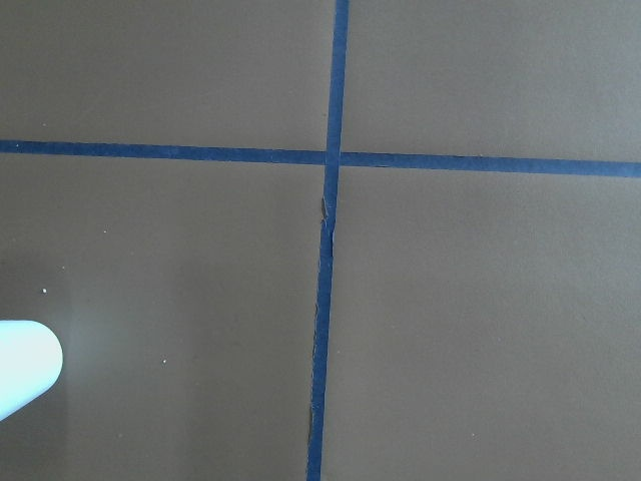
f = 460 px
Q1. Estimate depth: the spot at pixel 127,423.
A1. 0.347 meters, roughly.

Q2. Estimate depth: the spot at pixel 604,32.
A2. 0.321 meters, roughly.

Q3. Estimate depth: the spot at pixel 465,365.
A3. 0.325 meters, roughly.

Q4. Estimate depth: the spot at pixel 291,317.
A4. 0.337 meters, roughly.

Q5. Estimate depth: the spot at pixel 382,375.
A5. 0.330 meters, roughly.

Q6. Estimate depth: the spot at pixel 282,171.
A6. 0.339 meters, roughly.

